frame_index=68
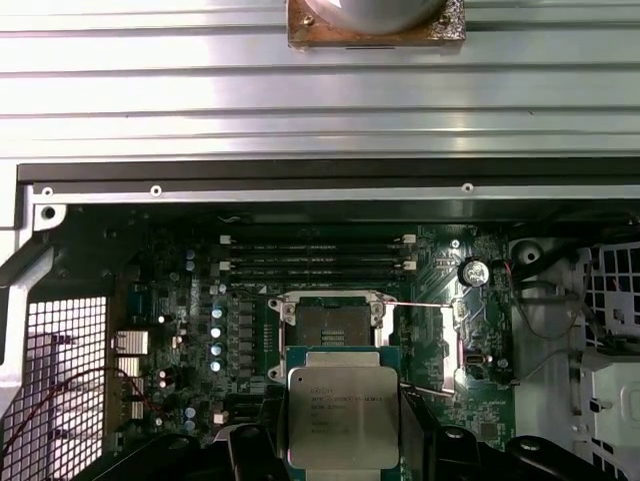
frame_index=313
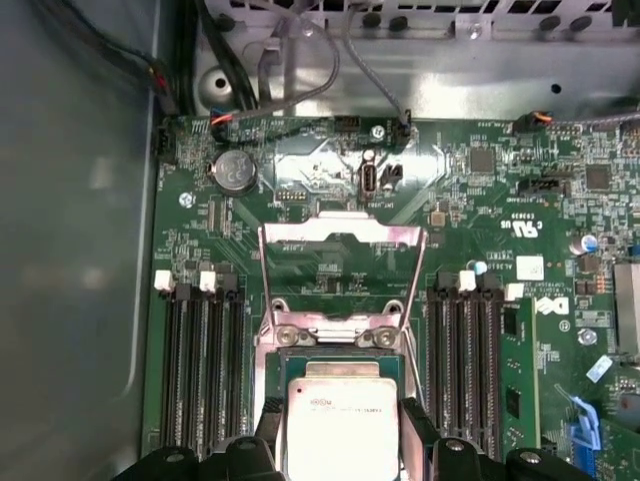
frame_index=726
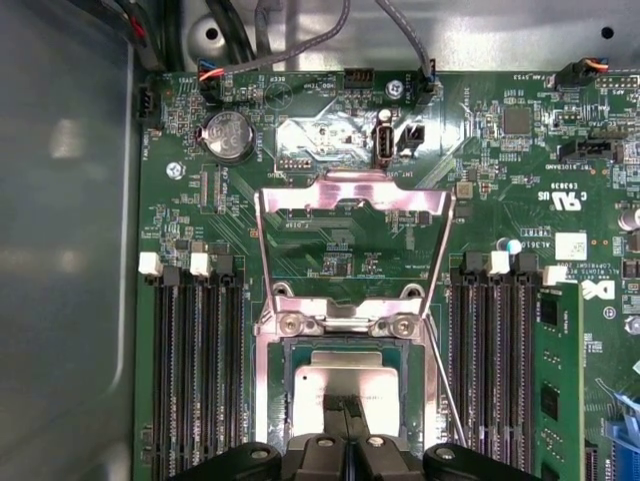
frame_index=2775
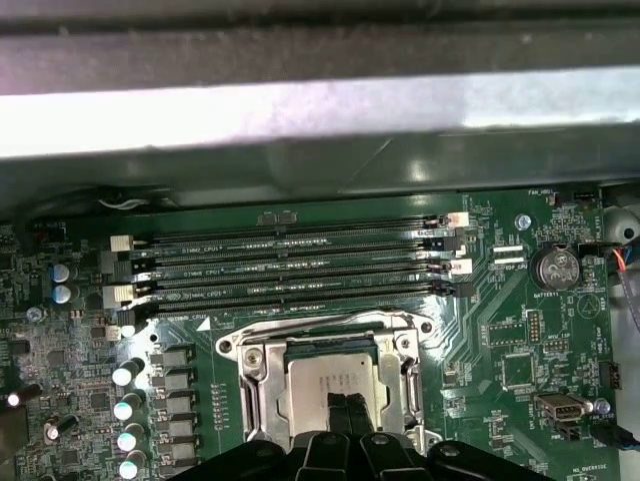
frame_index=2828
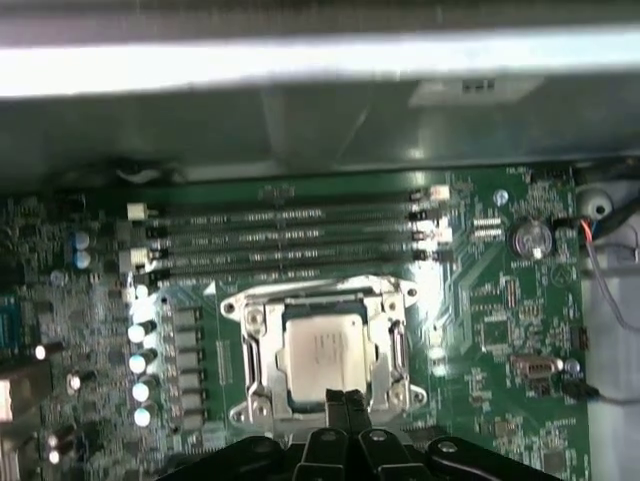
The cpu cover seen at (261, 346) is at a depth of 19.5 centimeters.
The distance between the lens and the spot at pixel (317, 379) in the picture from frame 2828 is 19.6 centimeters.
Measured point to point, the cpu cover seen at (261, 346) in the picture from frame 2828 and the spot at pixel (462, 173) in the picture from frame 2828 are 13.7 centimeters apart.
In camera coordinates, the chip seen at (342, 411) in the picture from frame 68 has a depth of 14.5 centimeters.
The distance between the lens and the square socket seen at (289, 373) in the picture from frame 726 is 16.2 centimeters.
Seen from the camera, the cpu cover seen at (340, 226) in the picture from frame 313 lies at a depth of 14.0 centimeters.
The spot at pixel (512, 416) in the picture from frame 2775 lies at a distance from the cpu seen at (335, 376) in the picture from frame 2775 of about 9.2 centimeters.
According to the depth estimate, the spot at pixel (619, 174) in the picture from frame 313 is 19.5 centimeters from the camera.
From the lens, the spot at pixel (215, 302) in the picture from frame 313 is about 18.6 centimeters away.
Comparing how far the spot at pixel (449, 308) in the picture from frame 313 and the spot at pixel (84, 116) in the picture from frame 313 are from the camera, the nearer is the spot at pixel (84, 116) in the picture from frame 313.
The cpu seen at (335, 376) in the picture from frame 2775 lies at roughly 17.7 centimeters from the camera.
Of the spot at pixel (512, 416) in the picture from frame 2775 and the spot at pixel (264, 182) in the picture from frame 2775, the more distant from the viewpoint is the spot at pixel (512, 416) in the picture from frame 2775.
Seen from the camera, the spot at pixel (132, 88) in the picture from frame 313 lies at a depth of 17.7 centimeters.
